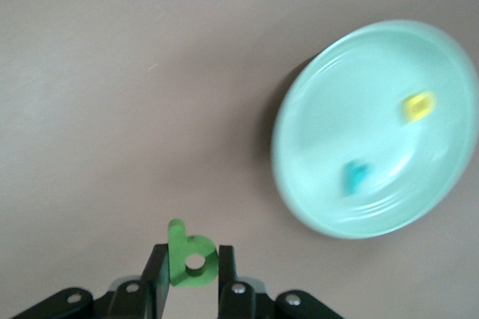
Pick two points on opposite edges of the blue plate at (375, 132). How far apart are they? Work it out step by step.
Actual span ~ 22.5 cm
Edges: (293, 213), (460, 47)
Span in the image = sqrt((460 - 293)**2 + (213 - 47)**2) = 235 px
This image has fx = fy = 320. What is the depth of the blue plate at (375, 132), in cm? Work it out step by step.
Depth = focal length * actual span / span in the image = 320 * 22.5 / 235 = 30.6 cm
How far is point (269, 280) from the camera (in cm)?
34.3
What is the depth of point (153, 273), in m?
0.130
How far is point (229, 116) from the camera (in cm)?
28.7
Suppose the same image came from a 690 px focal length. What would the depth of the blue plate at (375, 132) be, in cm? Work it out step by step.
Depth = focal length * actual span / span in the image = 690 * 22.5 / 235 = 66.1 cm
